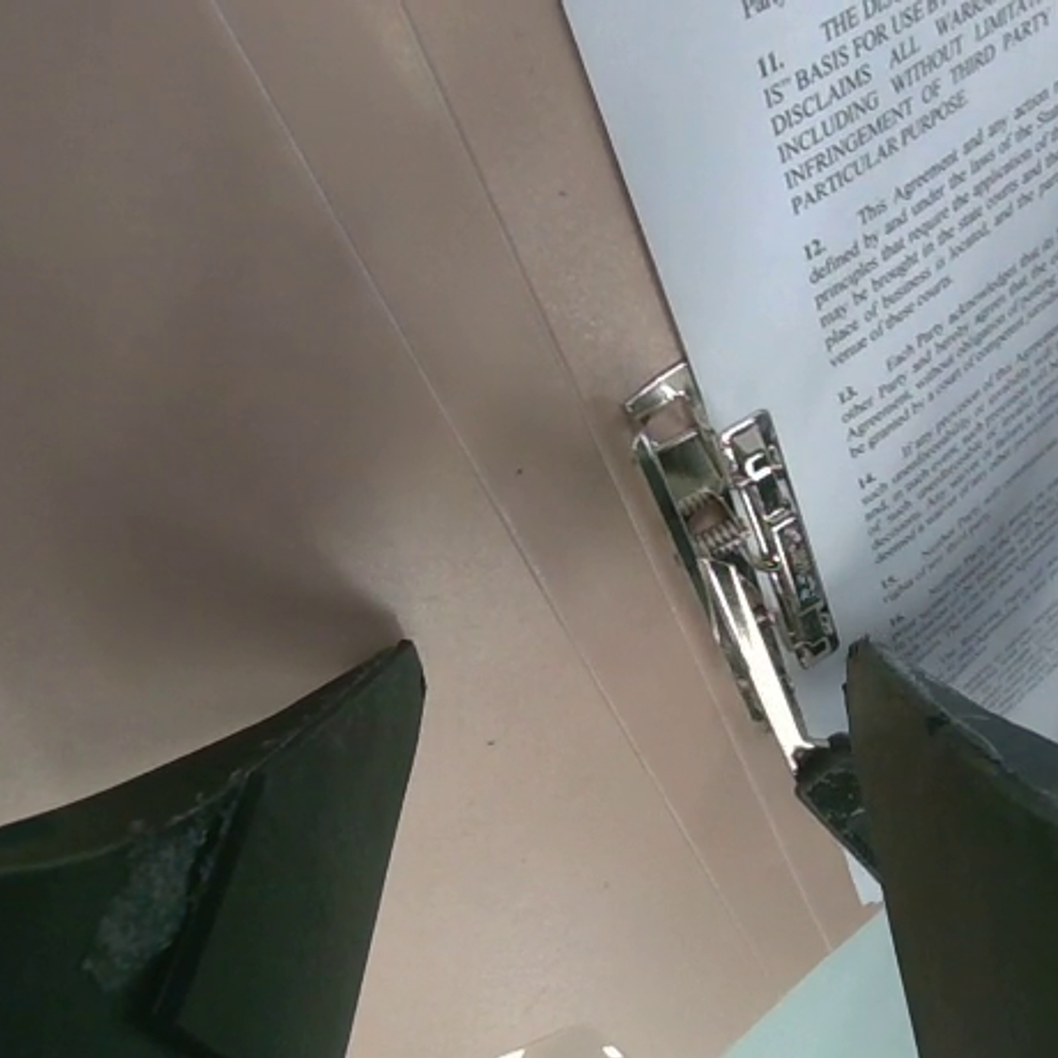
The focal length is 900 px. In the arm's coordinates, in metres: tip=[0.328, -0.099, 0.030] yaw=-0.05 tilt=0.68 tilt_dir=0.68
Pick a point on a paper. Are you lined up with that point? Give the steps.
Paper: pixel (1008, 251)
Going straight down, the gripper lands at: (565, 616)
Gap right in the image ≈ 0.109 m
Gap up in the image ≈ 0.057 m
Image right, in the arm's axes = (cos(yaw), sin(yaw)) = (cos(-0.05), sin(-0.05)) = (0.999, -0.050)
Image up, in the arm's axes = (-sin(yaw), cos(yaw)) = (0.050, 0.999)
Move = gap right × image right + gap up × image up = 0.109 × (0.999, -0.050) + 0.057 × (0.050, 0.999) = (0.112, 0.051) m
Goal = tip + move = (0.328, -0.099) + (0.112, 0.051) = (0.440, -0.048) m
Distance to move = √(0.112² + 0.051²) = 0.123 m
Lined up (within 0.02 m)? 0.123 ≥ 0.02, so no
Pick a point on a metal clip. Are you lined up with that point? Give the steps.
Metal clip: pixel (723, 484)
Going straight down, the gripper lands at: (565, 616)
Gap right in the image ≈ 0.035 m
Gap up in the image ≈ 0.019 m
Image right, in the arm's axes = (cos(yaw), sin(yaw)) = (cos(-0.05), sin(-0.05)) = (0.999, -0.050)
Image up, in the arm's axes = (-sin(yaw), cos(yaw)) = (0.050, 0.999)
Move = gap right × image right + gap up × image up = 0.035 × (0.999, -0.050) + 0.019 × (0.050, 0.999) = (0.036, 0.017) m
Goal = tip + move = (0.328, -0.099) + (0.036, 0.017) = (0.364, -0.082) m
Distance to move = √(0.036² + 0.017²) = 0.040 m
Lined up (within 0.02 m)? 0.040 ≥ 0.02, so no
